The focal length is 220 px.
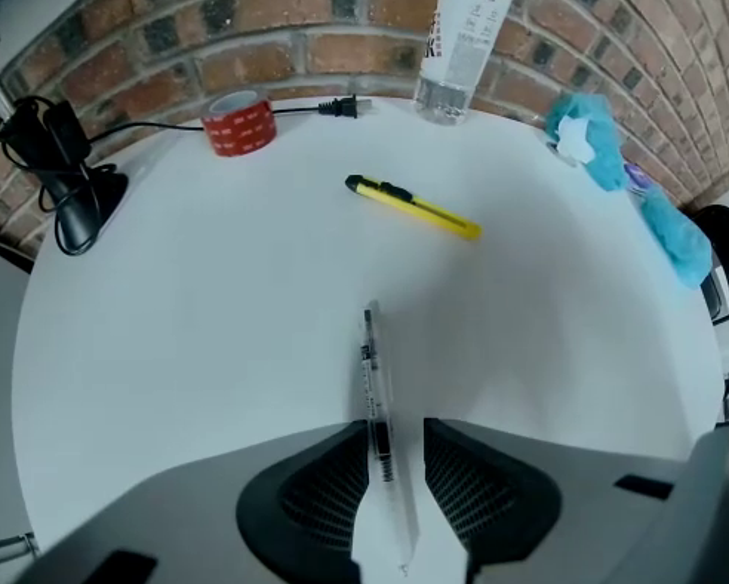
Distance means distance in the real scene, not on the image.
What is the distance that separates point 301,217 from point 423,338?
11.0cm

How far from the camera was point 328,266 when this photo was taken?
0.133 metres

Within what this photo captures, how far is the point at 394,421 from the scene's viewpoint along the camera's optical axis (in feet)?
0.330

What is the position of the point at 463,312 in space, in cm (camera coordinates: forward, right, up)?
(12.5, 5.9, -1.2)

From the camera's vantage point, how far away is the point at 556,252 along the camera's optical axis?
5.97 inches

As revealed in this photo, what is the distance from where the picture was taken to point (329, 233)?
142mm

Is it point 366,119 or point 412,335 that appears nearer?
point 412,335

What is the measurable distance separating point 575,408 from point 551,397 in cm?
2.6

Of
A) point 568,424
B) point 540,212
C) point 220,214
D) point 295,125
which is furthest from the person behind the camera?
point 295,125

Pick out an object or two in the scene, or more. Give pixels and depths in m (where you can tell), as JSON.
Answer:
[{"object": "water bottle", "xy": [460, 31]}, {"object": "yellow pen", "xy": [415, 206], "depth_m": 0.148}, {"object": "clear pen", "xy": [372, 381]}]

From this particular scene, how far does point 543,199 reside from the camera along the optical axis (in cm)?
17.8

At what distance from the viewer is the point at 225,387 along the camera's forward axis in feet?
0.338

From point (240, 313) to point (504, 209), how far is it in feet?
0.686

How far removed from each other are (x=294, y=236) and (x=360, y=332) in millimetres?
74

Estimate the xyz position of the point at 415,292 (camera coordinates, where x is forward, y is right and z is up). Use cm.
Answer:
(12.9, 3.0, 0.0)

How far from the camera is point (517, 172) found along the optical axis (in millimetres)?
191

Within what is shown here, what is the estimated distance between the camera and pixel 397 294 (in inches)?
5.02

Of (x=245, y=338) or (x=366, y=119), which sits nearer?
(x=245, y=338)
